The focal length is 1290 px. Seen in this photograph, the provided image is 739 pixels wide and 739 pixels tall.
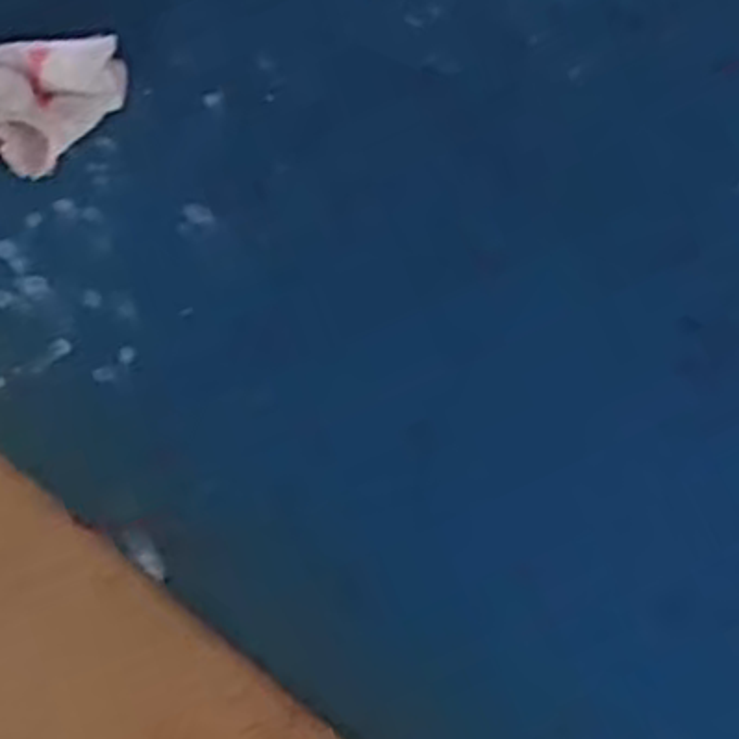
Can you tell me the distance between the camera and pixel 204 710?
51.4cm

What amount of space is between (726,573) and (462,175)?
0.275 meters

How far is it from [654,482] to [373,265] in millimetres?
183

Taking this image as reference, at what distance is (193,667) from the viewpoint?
52.6 centimetres

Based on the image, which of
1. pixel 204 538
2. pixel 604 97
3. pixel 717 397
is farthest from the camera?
pixel 604 97

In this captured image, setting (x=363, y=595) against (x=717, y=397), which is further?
(x=717, y=397)

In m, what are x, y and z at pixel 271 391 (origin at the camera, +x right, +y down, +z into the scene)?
(-0.048, 0.011, 0.628)

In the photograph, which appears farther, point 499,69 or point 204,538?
point 499,69

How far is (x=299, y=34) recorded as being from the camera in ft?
2.668

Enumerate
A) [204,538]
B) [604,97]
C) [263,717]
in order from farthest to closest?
[604,97], [204,538], [263,717]

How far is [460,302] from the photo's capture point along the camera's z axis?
0.680 metres

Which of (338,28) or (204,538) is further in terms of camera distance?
(338,28)

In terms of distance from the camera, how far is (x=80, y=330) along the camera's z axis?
629 mm

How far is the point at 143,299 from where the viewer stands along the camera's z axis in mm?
649

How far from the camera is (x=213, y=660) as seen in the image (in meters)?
0.530

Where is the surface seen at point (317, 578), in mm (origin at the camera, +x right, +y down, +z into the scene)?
(-22, 88, 553)

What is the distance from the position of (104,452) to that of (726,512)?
0.952 ft

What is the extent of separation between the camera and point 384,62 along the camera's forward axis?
0.811m

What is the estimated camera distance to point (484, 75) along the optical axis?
32.02 inches

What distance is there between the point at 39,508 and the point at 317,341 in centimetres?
16.4

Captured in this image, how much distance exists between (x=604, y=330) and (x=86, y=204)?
284 mm

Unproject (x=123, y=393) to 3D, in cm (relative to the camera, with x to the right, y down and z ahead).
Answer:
(-11.7, 1.1, 61.1)

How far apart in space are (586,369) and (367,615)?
18.7cm
